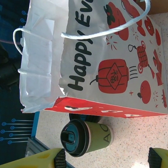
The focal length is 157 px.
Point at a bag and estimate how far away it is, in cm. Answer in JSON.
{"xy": [107, 68], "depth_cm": 18.9}
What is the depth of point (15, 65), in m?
0.369
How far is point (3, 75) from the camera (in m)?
0.364
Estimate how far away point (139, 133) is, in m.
0.378
